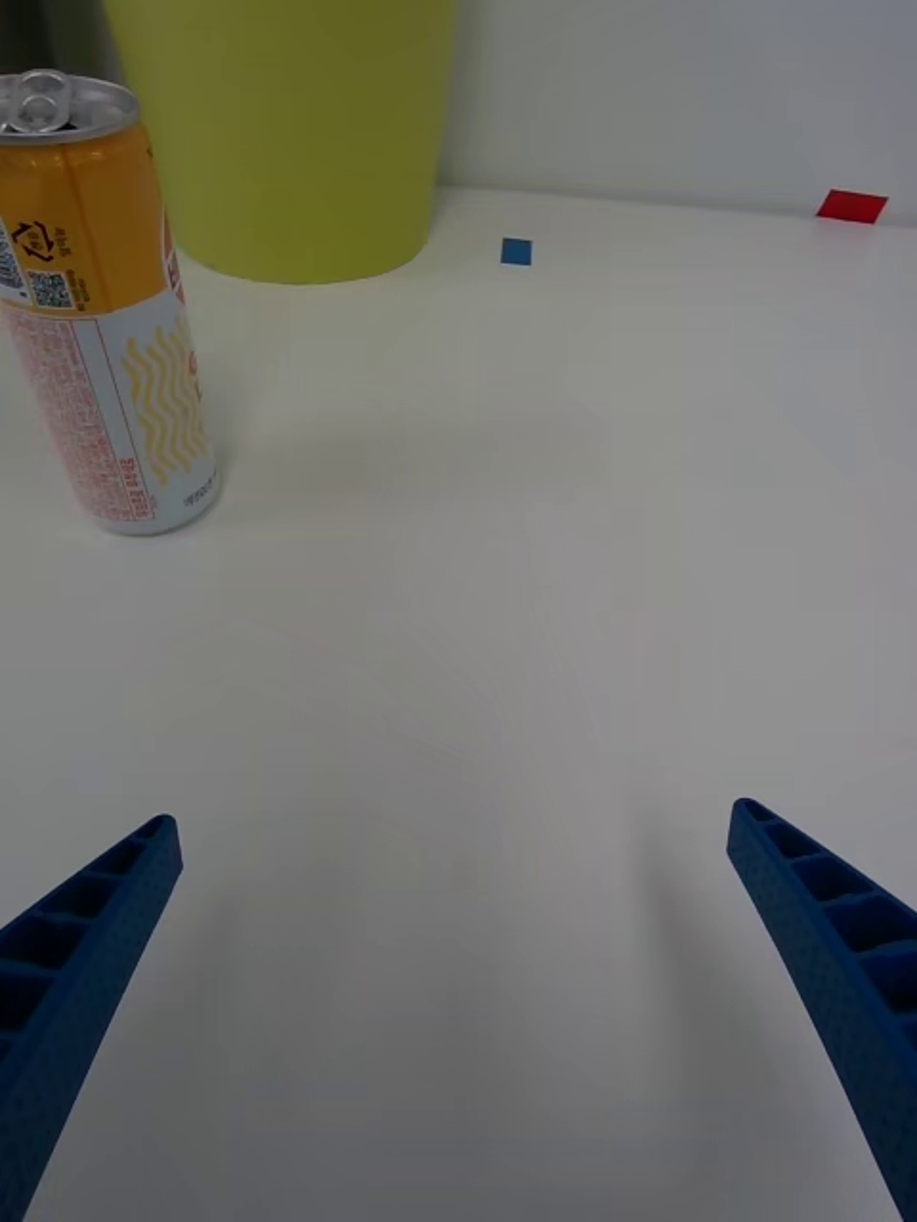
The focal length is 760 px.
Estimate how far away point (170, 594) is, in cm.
25.8
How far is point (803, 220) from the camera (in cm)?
54.4
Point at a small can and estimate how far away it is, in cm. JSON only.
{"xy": [90, 281], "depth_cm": 20.1}
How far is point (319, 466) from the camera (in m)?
0.312
